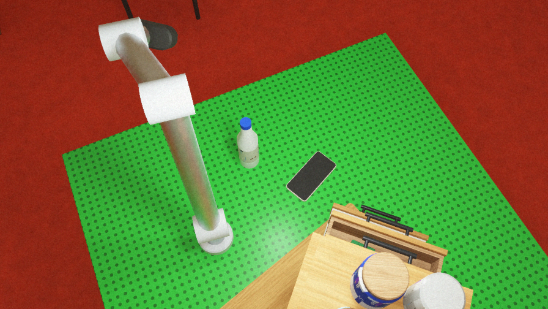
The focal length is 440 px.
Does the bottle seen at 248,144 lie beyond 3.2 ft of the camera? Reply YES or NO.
YES
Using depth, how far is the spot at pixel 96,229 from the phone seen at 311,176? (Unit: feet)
2.1 ft
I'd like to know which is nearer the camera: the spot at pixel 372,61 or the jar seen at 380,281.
the jar seen at 380,281
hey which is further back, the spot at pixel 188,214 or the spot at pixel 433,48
the spot at pixel 433,48
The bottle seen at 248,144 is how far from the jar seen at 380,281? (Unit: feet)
2.0 ft
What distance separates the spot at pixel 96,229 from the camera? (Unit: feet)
4.1 ft
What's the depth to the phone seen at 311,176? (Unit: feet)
4.4 ft
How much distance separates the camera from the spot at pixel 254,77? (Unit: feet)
8.3 ft
